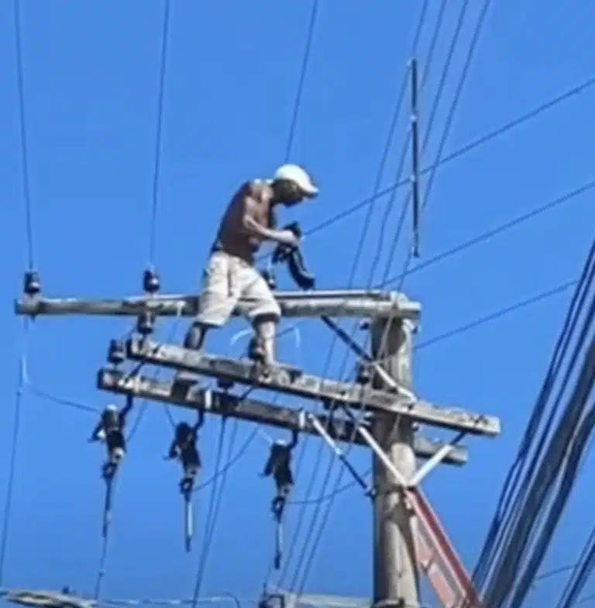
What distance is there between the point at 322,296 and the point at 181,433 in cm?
145

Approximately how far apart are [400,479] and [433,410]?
56 centimetres

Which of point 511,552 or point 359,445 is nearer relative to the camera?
point 511,552

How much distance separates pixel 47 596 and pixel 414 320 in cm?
396

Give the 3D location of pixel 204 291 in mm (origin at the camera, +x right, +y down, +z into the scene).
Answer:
(-670, -87, 20344)

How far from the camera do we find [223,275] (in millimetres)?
20328

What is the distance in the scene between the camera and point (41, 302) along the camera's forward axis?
21062mm

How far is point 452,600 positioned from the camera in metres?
19.7

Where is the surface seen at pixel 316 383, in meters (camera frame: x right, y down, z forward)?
(0.14, 0.57, 20.00)

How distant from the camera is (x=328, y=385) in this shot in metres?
20.0

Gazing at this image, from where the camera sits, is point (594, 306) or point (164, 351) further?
point (164, 351)

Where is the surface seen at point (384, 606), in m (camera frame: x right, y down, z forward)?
(0.60, 2.09, 19.42)

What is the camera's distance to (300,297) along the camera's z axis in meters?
20.6

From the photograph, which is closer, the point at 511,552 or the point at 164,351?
the point at 511,552

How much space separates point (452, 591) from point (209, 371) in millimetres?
2306

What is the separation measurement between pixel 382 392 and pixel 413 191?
1.47 metres

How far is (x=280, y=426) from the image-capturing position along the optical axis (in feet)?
66.9

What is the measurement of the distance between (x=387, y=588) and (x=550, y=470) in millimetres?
6534

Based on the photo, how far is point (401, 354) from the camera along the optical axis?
2048cm

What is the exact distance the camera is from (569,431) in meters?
12.9

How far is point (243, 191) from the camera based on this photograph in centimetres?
2028
